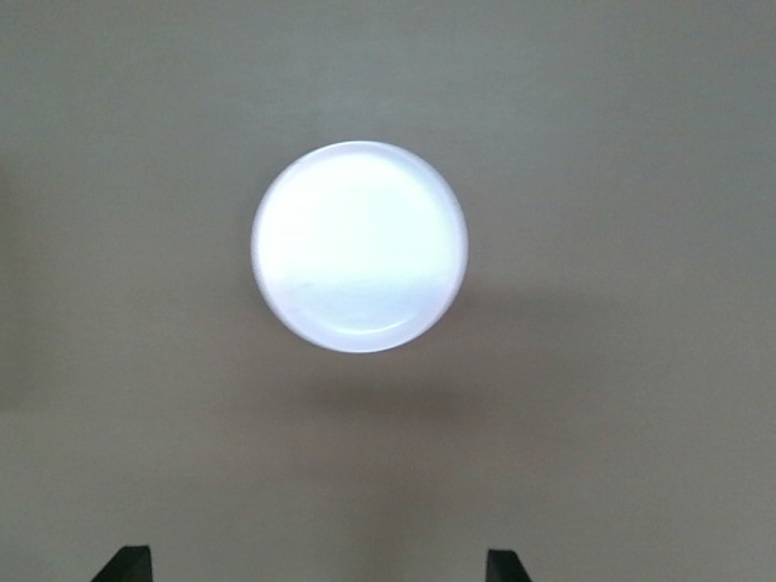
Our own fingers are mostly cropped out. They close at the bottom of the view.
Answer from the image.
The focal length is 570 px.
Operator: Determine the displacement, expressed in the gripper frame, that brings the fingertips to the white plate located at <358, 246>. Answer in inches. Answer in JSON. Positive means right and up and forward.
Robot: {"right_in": 0.5, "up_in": 4.6, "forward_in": 14.5}
